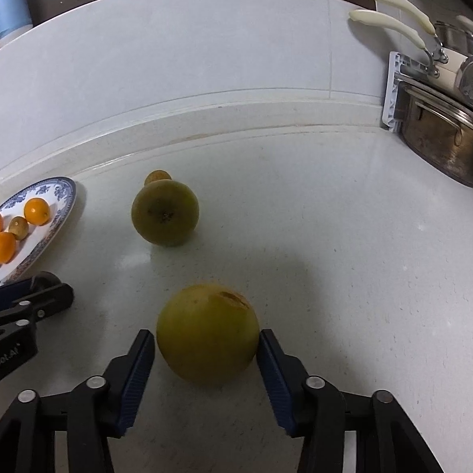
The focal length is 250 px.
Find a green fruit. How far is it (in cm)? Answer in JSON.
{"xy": [206, 328], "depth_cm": 9.2}
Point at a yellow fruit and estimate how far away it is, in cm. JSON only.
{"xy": [35, 210], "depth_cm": 21.6}
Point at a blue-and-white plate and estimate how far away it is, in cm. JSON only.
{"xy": [57, 190], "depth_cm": 26.3}
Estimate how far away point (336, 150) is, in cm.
26.1
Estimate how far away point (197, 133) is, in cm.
30.8
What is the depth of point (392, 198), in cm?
19.3
